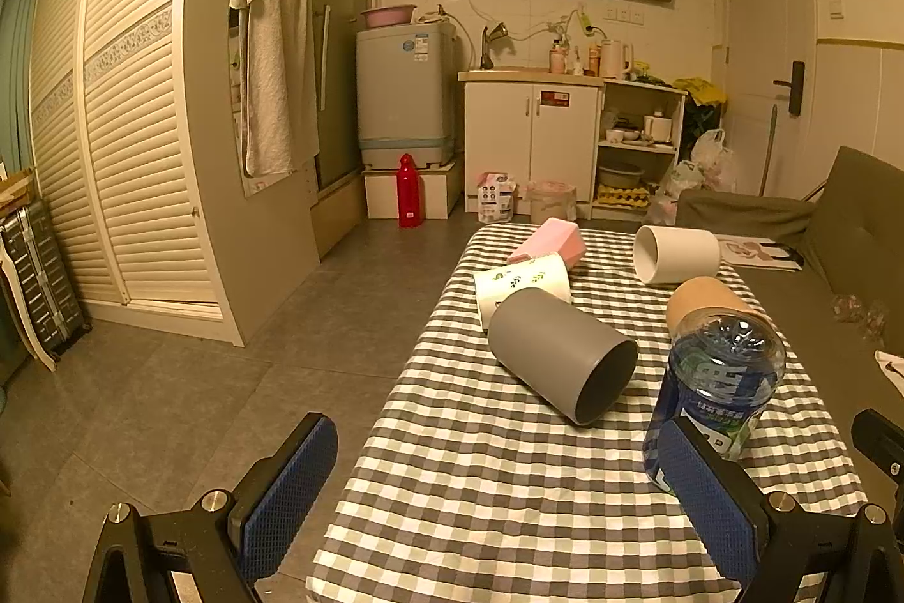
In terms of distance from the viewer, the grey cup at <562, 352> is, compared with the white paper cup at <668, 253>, closer.
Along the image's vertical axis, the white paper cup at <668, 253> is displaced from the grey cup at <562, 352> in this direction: up.
